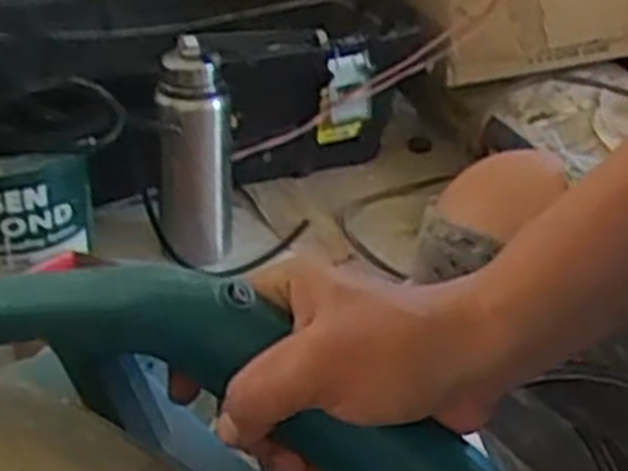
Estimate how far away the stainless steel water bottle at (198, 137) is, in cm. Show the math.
Edges: (189, 34), (198, 267)
True size ~ 26.4 cm
Apparent size = sqrt((198 - 189)**2 + (267 - 34)**2) = 233 px
Focal length ~ 990 px
Distance from the camera = focal length * true size / apparent size = 990 * 26.4 / 233 = 112.2 cm
